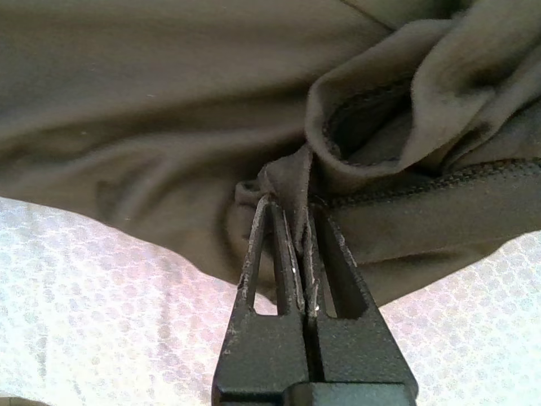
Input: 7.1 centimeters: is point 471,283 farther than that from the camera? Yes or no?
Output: Yes.
